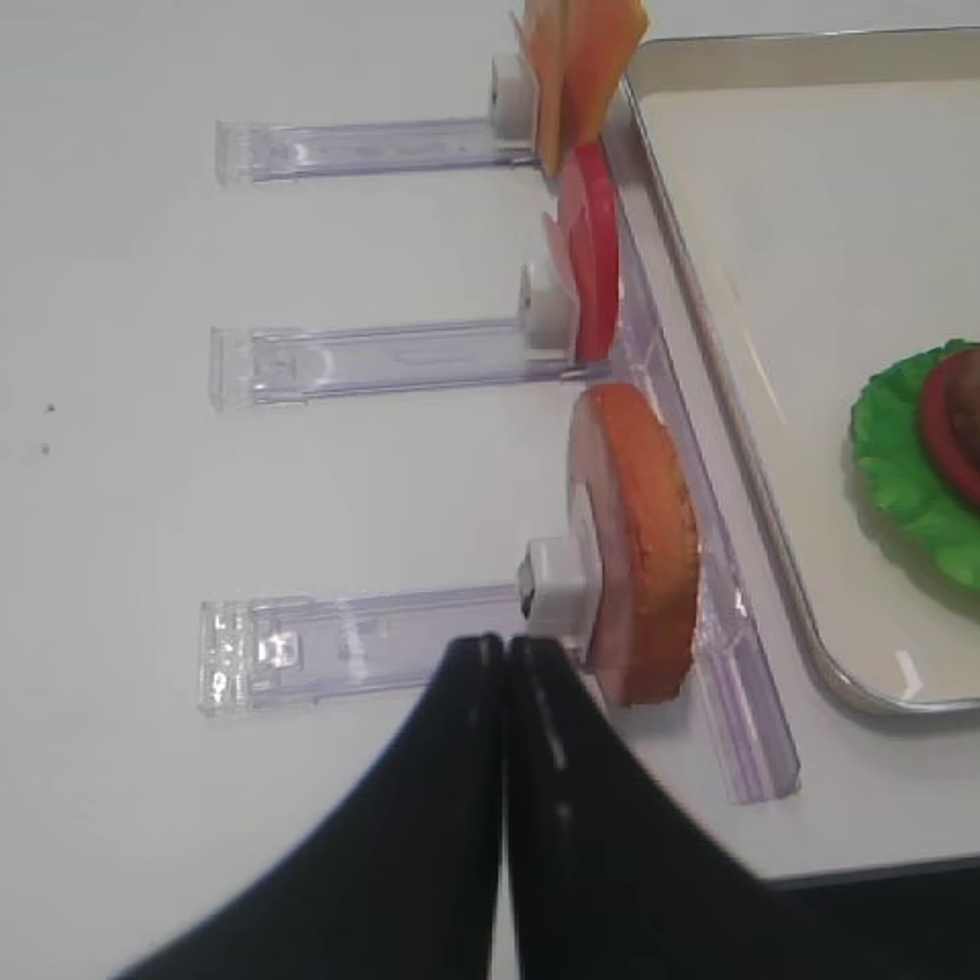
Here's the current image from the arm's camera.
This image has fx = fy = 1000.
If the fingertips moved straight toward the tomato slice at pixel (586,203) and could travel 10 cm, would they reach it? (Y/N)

N

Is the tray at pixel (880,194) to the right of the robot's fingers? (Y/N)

Y

